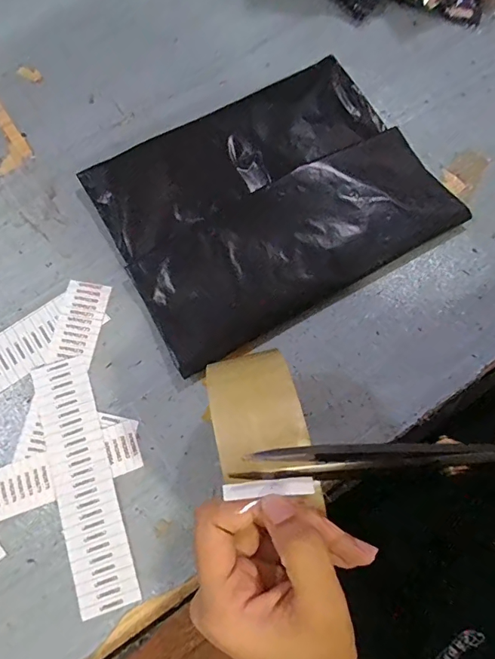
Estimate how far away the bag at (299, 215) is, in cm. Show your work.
Edges: (129, 277), (400, 132)
Actual size ≈ 27.0 cm
Size in the image = √((400 − 129)² + (277 − 132)²) = 307 px
Focal length ≈ 440 px
Depth = focal length × actual size ÷ size in the image = 440 × 27.0 ÷ 307 = 38.7 cm
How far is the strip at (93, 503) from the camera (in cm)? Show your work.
Edges: (57, 362), (111, 612)
Actual size ≈ 19.6 cm
Size in the image = √((111 − 57)² + (612 − 362)²) = 256 px
Depth = focal length × actual size ÷ size in the image = 440 × 19.6 ÷ 256 = 33.7 cm
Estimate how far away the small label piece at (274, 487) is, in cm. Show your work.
Edges: (222, 492), (315, 485)
Actual size ≈ 4.3 cm
Size in the image = √((315 − 222)² + (492 − 485)²) = 93 px
Depth = focal length × actual size ÷ size in the image = 440 × 4.3 ÷ 93 = 20.3 cm
